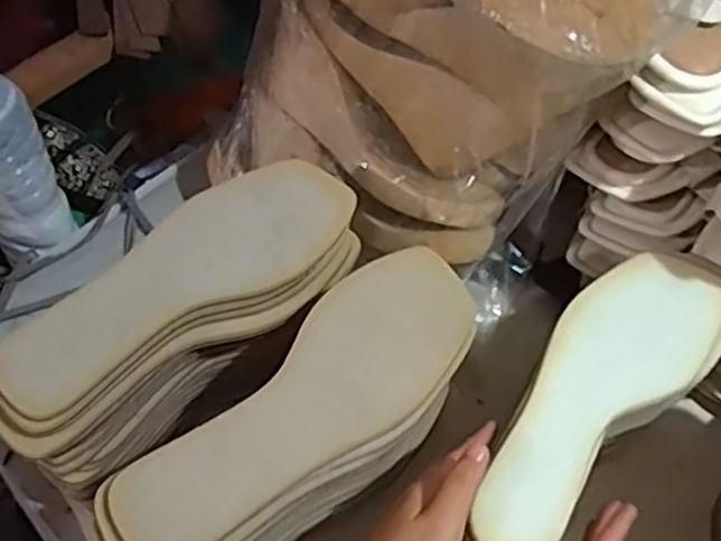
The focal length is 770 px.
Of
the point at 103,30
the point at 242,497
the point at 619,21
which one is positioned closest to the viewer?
the point at 242,497

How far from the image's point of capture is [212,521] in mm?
386

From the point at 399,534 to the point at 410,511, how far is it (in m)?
0.017

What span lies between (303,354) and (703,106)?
0.282 metres

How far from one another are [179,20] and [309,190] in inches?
14.38

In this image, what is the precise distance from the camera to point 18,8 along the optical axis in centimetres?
87.8

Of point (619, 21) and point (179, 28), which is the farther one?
point (179, 28)

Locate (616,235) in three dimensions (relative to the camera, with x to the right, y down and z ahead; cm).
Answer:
(19.6, -2.7, 62.0)

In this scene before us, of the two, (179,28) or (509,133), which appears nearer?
(509,133)

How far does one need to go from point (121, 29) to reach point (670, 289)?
1.802 feet

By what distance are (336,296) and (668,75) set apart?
0.240 m

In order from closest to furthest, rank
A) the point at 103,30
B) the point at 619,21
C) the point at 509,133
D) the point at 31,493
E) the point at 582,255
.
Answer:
the point at 619,21 → the point at 509,133 → the point at 31,493 → the point at 582,255 → the point at 103,30

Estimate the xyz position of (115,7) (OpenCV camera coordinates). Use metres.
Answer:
(-0.243, -0.261, 0.752)

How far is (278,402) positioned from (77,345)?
4.78 inches

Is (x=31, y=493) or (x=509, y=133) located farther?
(x=31, y=493)

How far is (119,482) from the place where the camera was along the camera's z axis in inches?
15.43

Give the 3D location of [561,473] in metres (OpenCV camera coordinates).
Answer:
(0.115, 0.117, 0.458)

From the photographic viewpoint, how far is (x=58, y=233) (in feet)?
2.353

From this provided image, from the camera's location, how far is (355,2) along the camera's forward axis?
0.506 meters

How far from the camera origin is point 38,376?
1.382 ft

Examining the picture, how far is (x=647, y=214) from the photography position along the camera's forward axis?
598 mm

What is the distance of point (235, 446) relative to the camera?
1.336ft

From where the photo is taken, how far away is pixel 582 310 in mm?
514
